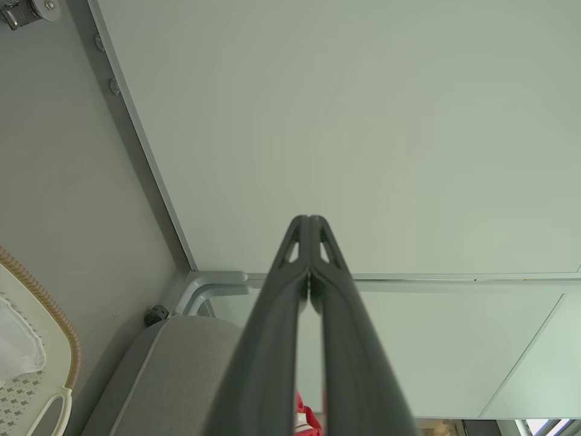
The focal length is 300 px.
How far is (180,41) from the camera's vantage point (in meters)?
0.552

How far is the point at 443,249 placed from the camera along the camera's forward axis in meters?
0.808

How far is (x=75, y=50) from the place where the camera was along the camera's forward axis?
574 mm

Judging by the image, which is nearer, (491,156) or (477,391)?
(491,156)

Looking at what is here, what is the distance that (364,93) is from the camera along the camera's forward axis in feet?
1.899

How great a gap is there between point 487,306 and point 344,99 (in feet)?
2.674

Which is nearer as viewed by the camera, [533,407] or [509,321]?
[509,321]

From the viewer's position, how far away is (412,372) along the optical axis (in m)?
1.207

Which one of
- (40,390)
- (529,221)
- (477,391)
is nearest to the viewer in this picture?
(40,390)

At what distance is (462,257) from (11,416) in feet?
3.188

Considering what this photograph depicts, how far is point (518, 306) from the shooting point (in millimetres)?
910

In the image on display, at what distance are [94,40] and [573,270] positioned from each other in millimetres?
1367

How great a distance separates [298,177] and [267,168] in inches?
3.02

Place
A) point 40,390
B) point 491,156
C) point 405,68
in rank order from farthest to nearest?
1. point 491,156
2. point 405,68
3. point 40,390

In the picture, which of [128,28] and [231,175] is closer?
[128,28]

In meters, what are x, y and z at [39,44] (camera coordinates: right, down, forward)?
(-0.446, -0.308, 0.501)

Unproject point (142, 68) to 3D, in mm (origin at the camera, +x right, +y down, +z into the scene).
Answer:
(-301, -304, 589)

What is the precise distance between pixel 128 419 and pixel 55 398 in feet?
0.652

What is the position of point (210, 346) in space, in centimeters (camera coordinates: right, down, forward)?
(-17.5, 28.3, 66.2)

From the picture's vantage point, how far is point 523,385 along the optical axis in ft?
3.965

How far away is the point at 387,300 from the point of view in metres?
0.957

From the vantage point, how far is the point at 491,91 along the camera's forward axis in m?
0.541

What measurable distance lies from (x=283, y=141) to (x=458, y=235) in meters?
0.525
